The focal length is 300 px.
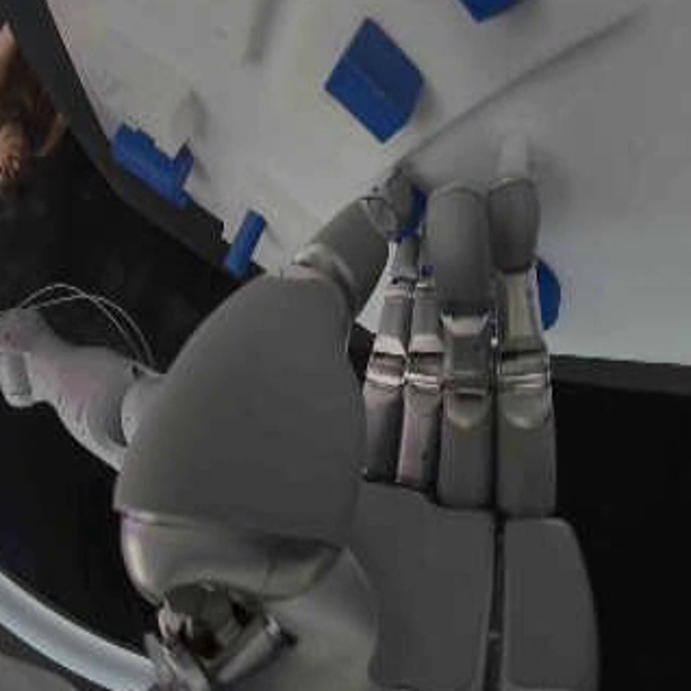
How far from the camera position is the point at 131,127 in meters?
0.16

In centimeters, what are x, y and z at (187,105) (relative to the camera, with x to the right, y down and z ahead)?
(-8.7, -10.5, 12.6)

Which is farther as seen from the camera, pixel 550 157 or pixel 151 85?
pixel 151 85

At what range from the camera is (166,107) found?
4.64 inches

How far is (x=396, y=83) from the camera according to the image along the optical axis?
0.201ft

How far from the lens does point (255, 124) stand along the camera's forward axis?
0.420ft

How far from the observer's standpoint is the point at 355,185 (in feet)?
0.44

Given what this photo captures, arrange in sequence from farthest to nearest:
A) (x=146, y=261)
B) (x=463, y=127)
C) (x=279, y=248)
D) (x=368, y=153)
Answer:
(x=146, y=261) → (x=279, y=248) → (x=368, y=153) → (x=463, y=127)

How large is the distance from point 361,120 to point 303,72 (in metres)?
0.04

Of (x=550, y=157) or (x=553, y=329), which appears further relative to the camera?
(x=553, y=329)

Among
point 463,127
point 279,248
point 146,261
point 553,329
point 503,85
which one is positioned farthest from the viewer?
point 146,261

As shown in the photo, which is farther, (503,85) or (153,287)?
(153,287)

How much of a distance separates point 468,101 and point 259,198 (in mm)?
146

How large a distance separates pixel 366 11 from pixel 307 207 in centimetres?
12.2

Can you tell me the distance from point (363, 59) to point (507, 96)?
42 millimetres

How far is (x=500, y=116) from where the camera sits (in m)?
0.07

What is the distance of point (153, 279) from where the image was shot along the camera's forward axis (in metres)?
0.69

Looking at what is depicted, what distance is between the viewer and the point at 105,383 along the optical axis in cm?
30.7

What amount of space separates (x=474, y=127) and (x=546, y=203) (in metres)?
0.04

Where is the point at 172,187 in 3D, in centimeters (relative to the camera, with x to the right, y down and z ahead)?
(-13.4, -9.5, 19.1)

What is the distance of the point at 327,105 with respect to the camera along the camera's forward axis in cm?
9.4

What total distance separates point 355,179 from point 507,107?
0.08 meters

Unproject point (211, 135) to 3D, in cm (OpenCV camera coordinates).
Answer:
(-8.4, -10.3, 15.3)
